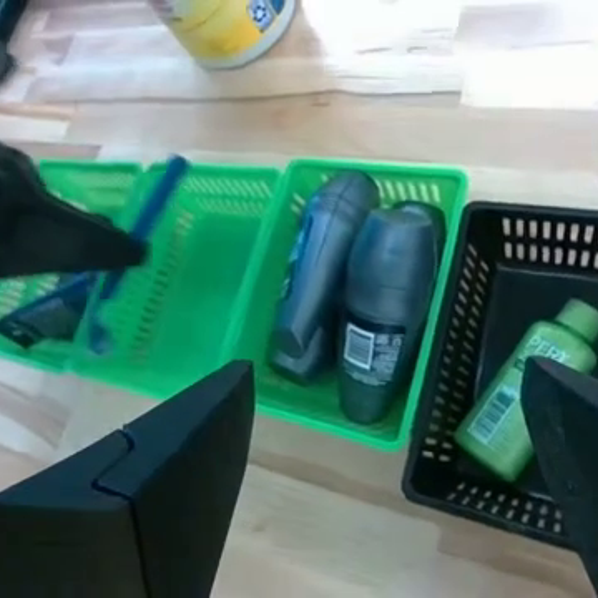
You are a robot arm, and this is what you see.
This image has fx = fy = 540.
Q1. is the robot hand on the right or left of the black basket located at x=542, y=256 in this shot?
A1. left

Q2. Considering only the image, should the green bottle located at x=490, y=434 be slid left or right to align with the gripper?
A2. left

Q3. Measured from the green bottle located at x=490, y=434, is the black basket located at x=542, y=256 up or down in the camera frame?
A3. up

